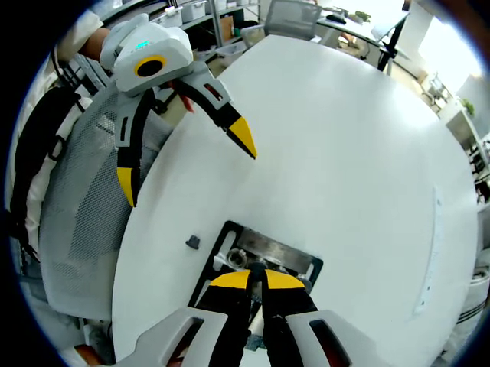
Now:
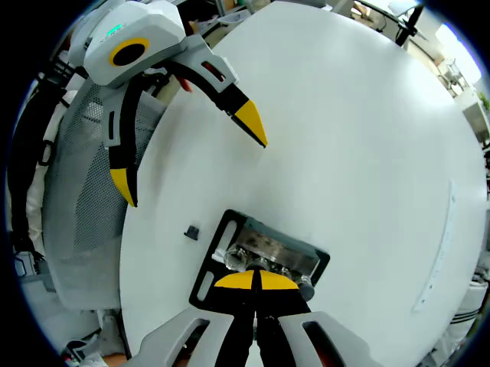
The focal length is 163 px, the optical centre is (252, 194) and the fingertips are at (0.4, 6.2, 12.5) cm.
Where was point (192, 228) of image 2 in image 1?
[194, 238]
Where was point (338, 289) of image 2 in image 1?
[335, 294]
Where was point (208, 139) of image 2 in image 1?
[208, 158]
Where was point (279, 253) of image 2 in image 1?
[276, 254]
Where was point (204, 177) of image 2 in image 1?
[205, 191]
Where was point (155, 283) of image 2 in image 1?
[152, 292]
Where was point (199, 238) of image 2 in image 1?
[200, 247]
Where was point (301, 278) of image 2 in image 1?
[298, 276]
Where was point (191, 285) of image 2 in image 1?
[189, 293]
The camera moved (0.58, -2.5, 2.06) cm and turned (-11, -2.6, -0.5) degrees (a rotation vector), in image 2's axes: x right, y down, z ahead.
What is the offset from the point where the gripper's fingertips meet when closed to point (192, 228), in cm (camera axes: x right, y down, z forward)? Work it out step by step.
In image 1: (194, 238)
Lens distortion: small
Corrected for the turn = (194, 238) rotated by (11, 2.6, 0.5) degrees = (204, 205)
Disparity in y = 205 − 228 = -23 px
Pixels from centre = 205 − 194 = 11 px
Depth = (focal length × move down − pixels from centre × move ahead) / disparity = (163 × (-2.5) − 11 × 2.06) / (-23) = (-407.5 − 22.66) / (-23) = -430.16 / (-23) = 18.7 cm
Right of the camera ≈ -7.4 cm
Down from the camera ≈ 4.3 cm
Offset = (right, down, depth) − fingertips = (-7.4, 4.3, 18.7) − (0.4, 6.2, 12.5) = (-7.8, -1.9, 6.2) cm
Between the fingers? no
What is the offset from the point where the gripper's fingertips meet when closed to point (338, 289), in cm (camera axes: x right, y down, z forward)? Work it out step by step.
In image 1: (335, 294)
Lens distortion: significant, but it mostly cancels in the depth
Corrected for the turn = (335, 294) rotated by (11, 2.6, 0.5) degrees = (336, 257)
Disparity in y = 257 − 289 = -32 px
Pixels from centre = 257 − 194 = 63 px
Depth = (focal length × move down − pixels from centre × move ahead) / disparity = (163 × (-2.5) − 63 × 2.06) / (-32) = (-407.5 − 129.78) / (-32) = -537.28 / (-32) = 16.8 cm
Right of the camera ≈ 11.5 cm
Down from the camera ≈ 12.8 cm
Offset = (right, down, depth) − fingertips = (11.5, 12.8, 16.8) − (0.4, 6.2, 12.5) = (11.1, 6.6, 4.3) cm
Between the fingers? no
